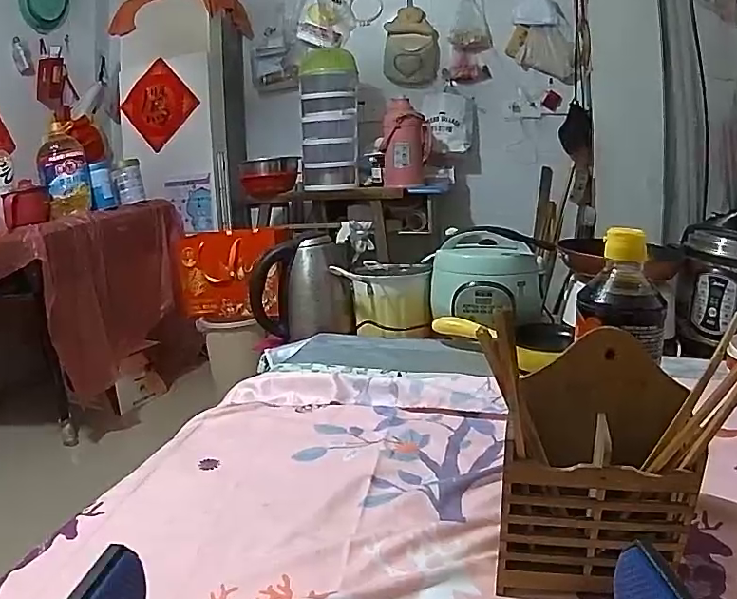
Operator: What's the camera depth reading for the spot at pixel (387, 77)? Answer in m.
Robot: 2.53m
Operator: How far is the spot at pixel (322, 101) from me, looking through this camera? Answer in m.
Robot: 2.28m
Operator: depth from camera for the spot at pixel (350, 529)
Answer in m.
Robot: 0.49m
Operator: Say the depth of the spot at pixel (152, 224). Answer in m.
Robot: 2.13m
Operator: Given the spot at pixel (585, 254) and the spot at pixel (727, 567), return the one closer to the camera.
Robot: The spot at pixel (727, 567)
Operator: What's the distance to the spot at pixel (197, 214) from the camera position? Answer in m.
Robot: 2.55m
